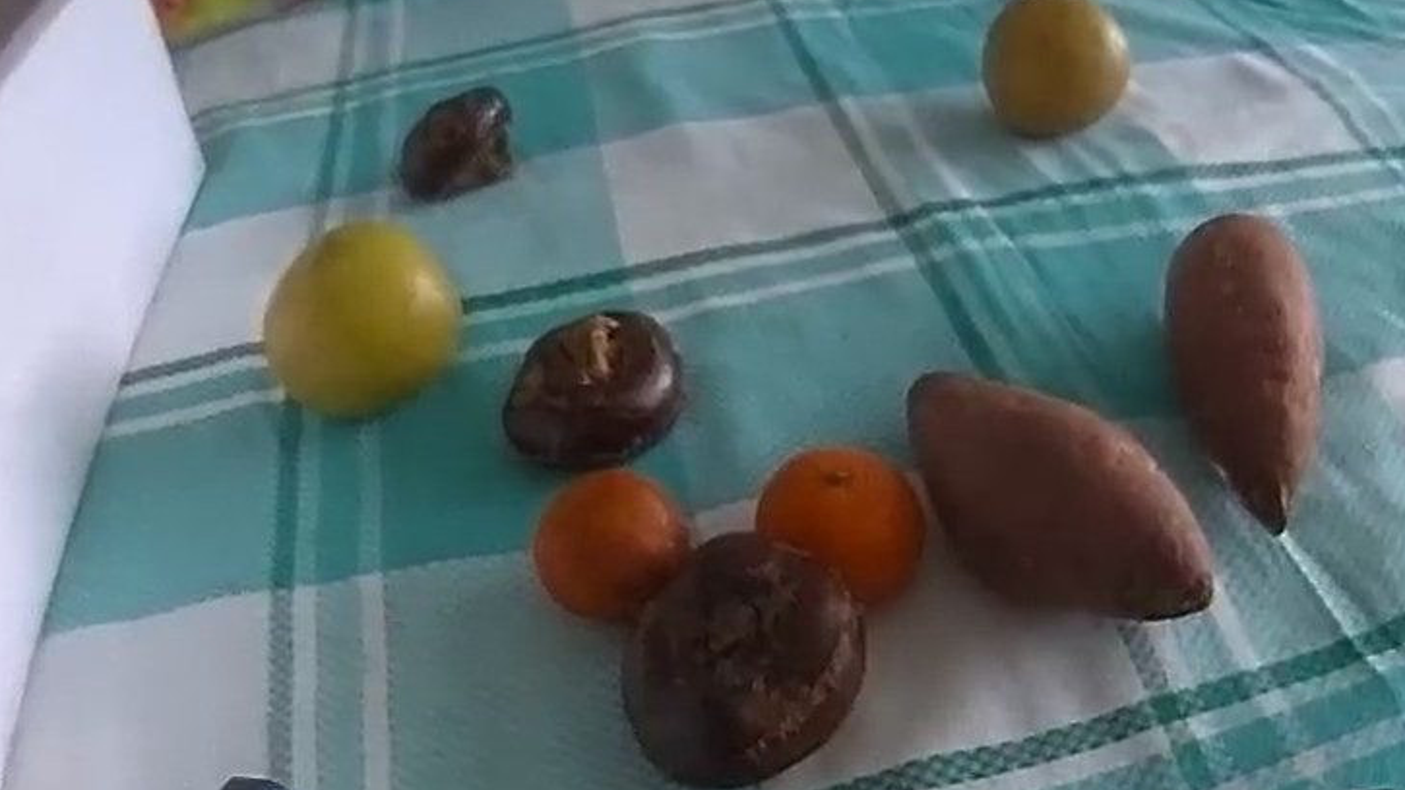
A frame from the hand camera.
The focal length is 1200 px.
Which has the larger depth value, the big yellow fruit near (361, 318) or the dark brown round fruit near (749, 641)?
the big yellow fruit
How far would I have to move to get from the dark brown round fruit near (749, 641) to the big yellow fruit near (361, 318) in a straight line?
136 mm
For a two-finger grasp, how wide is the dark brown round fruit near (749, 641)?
49 mm
